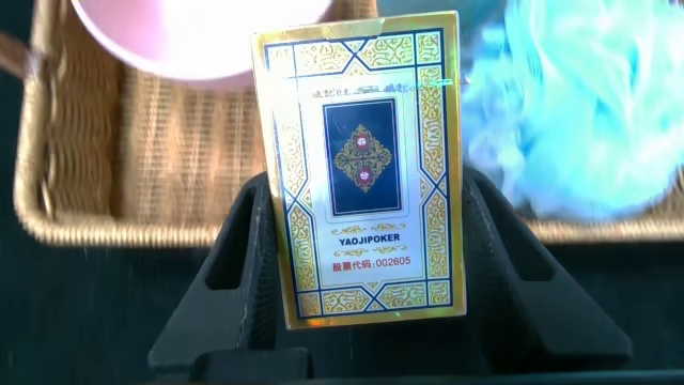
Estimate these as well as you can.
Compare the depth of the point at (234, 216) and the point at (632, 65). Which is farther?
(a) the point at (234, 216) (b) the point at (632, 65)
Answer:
(b)
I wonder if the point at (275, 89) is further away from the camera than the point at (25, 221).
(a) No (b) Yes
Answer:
(a)
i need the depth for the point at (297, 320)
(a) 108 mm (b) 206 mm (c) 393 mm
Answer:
(a)
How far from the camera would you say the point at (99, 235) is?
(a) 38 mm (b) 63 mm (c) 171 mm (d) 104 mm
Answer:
(c)
